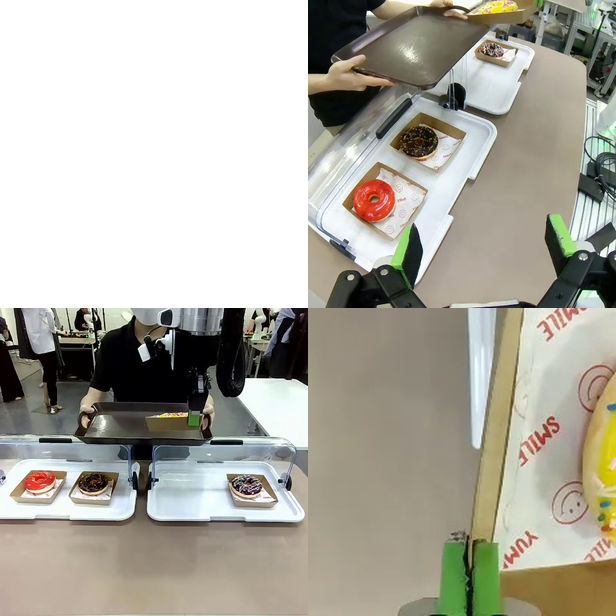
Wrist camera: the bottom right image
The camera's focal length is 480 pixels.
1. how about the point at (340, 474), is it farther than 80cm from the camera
no
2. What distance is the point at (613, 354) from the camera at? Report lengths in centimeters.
about 17.6cm
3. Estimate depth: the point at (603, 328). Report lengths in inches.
about 6.8in
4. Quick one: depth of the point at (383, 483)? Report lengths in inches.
about 19.6in
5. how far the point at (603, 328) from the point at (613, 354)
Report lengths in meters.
about 0.011m
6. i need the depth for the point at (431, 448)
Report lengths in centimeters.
about 48.1cm
